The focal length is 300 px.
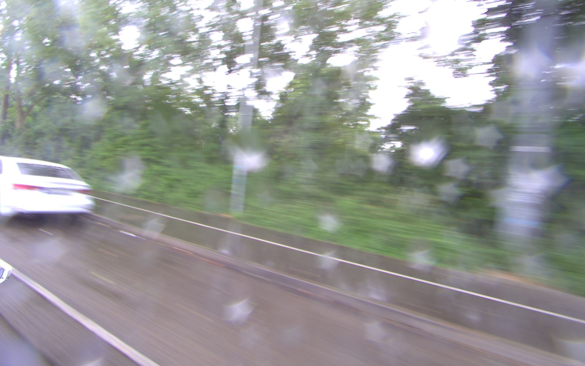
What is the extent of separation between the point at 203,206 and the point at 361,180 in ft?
20.8

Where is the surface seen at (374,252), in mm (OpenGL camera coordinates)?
(2021, -1467, -7502)

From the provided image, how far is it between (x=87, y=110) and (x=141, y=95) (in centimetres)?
294

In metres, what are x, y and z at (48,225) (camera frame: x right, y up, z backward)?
(-5.52, -0.74, -6.77)

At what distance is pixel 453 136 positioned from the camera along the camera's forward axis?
9.33 meters

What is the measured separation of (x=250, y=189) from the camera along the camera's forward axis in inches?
439

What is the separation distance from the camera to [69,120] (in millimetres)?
16680

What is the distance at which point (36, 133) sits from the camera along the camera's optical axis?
20.9m

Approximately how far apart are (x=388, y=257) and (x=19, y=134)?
89.9 feet

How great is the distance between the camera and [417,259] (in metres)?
7.07

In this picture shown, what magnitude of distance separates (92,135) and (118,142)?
3.29m

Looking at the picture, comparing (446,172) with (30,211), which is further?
(446,172)

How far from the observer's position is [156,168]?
42.8 feet

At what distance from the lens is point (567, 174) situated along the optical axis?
6.93 metres

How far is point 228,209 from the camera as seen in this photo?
35.4ft

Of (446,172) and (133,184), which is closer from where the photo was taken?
(446,172)

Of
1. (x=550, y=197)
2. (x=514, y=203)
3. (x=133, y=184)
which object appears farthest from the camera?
(x=133, y=184)

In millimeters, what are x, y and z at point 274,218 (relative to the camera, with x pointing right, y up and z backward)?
(-631, -840, -9521)

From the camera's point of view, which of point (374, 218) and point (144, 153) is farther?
point (144, 153)

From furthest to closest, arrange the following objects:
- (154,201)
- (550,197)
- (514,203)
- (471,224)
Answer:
(154,201) > (471,224) > (550,197) > (514,203)

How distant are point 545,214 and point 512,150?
1733 millimetres

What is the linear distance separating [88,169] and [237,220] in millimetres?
9893

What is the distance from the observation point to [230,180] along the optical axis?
12.1m
